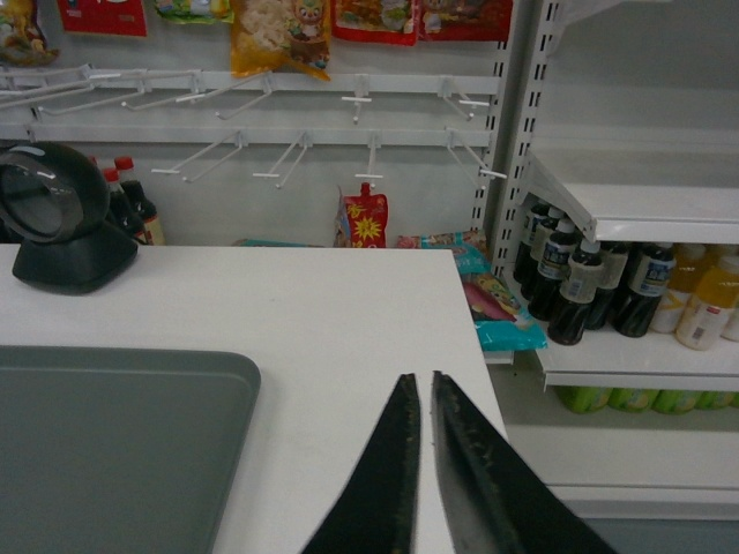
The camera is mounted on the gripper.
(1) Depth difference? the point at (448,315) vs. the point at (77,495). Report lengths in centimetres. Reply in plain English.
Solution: Something like 16.8 centimetres.
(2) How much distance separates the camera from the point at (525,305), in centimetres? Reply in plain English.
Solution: It's about 96.8 centimetres away.
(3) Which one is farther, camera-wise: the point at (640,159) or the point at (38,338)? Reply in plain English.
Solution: The point at (640,159) is more distant.
